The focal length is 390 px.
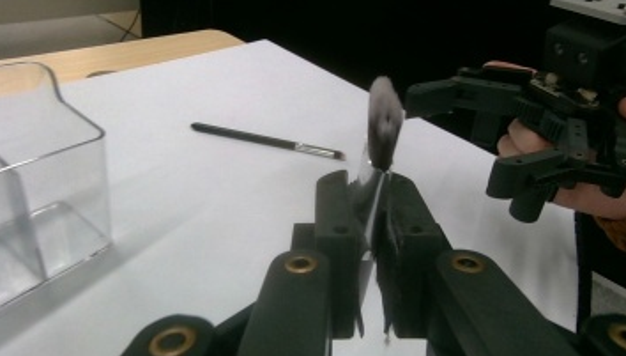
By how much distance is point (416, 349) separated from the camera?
245 mm

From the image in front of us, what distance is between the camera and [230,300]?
0.241 m

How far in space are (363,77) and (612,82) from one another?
2.977 feet

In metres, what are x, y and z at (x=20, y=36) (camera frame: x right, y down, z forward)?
(-1.161, -0.562, 1.552)

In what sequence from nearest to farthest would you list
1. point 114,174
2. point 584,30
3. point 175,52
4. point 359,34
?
point 584,30 < point 114,174 < point 175,52 < point 359,34

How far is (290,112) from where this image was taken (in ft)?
1.458

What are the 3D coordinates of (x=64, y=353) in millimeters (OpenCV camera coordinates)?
(-125, 88, 195)

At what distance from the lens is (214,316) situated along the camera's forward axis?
0.755 ft

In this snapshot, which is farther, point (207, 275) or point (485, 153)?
point (485, 153)

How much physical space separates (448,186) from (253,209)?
21.4 centimetres

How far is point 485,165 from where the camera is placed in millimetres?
461

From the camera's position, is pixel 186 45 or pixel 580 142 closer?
pixel 580 142

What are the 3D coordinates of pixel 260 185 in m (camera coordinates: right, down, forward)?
(-0.045, 0.006, 0.334)

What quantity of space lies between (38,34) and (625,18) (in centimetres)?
197.1

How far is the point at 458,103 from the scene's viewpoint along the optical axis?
281 millimetres

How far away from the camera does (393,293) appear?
7.8cm

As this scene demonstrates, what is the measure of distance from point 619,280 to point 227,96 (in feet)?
4.697

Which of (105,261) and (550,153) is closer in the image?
(550,153)

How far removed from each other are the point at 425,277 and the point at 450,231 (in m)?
0.292

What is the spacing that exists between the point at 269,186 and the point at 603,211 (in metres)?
0.258

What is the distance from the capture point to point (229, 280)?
0.252 m

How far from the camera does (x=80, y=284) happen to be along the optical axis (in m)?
0.226

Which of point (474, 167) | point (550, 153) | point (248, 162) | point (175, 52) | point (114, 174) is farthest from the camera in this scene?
point (175, 52)
